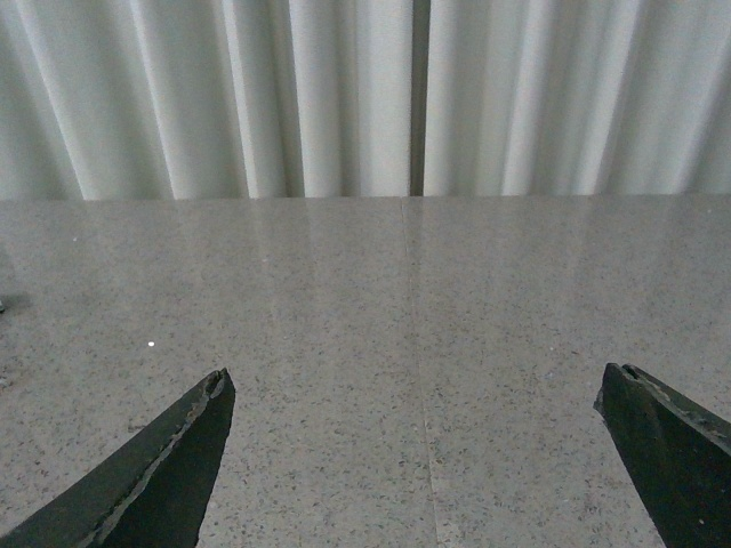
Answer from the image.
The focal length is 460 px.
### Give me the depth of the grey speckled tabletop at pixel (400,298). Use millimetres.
425 millimetres

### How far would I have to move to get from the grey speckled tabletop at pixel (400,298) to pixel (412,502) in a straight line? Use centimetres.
20.5 centimetres

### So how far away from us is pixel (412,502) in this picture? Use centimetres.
25.0 centimetres

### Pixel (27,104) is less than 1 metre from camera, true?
yes

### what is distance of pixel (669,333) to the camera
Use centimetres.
37.9 centimetres

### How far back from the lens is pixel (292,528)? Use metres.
0.238 metres

